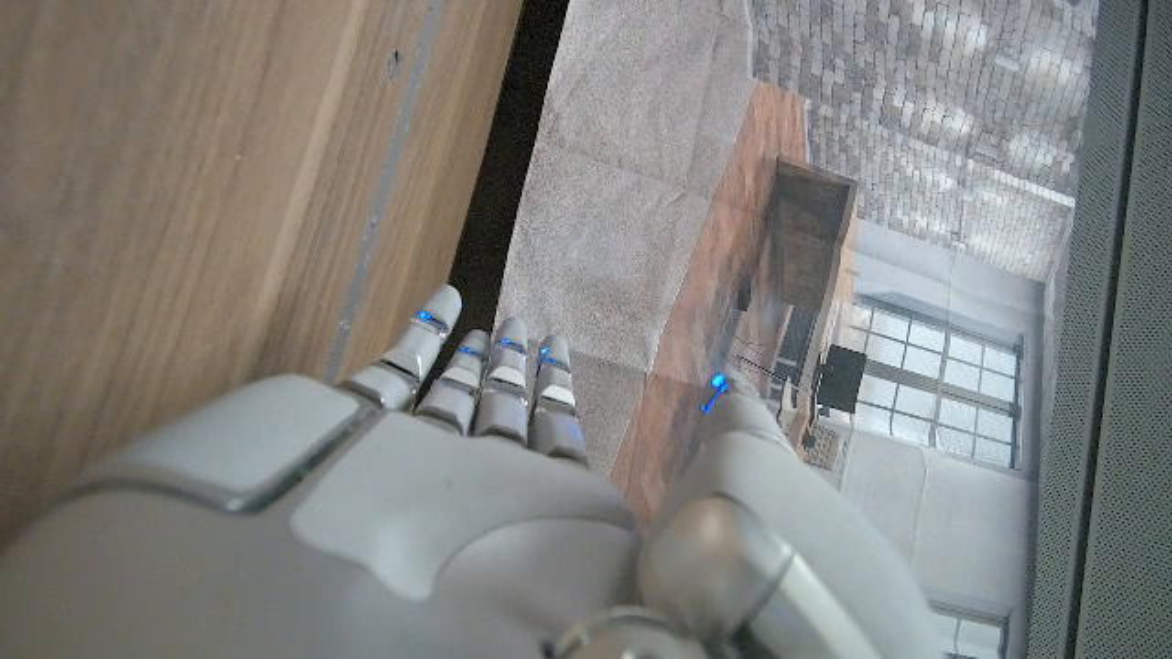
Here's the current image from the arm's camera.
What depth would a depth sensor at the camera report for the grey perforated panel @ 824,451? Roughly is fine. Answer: about 53 cm
